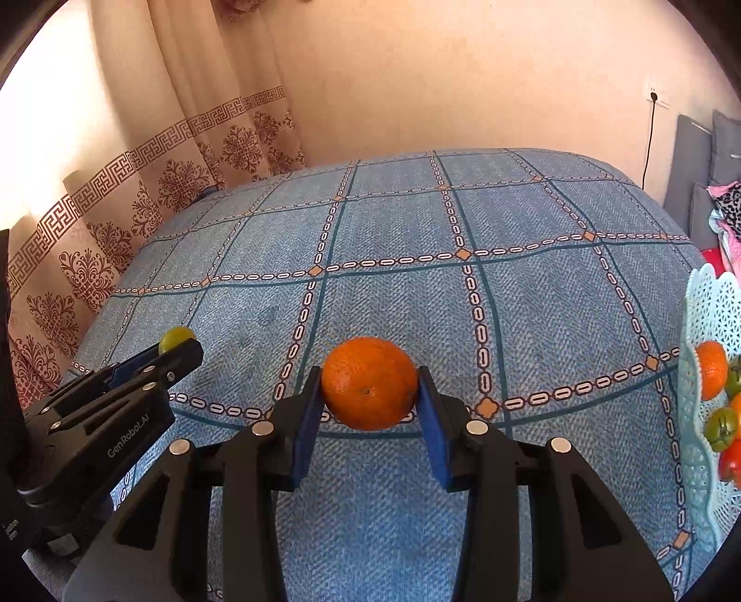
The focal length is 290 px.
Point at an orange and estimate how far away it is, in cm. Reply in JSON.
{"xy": [369, 379], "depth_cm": 10.1}
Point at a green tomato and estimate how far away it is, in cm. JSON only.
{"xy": [176, 335], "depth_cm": 15.4}
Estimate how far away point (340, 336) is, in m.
0.194
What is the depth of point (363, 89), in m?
0.794
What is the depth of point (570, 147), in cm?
76.8
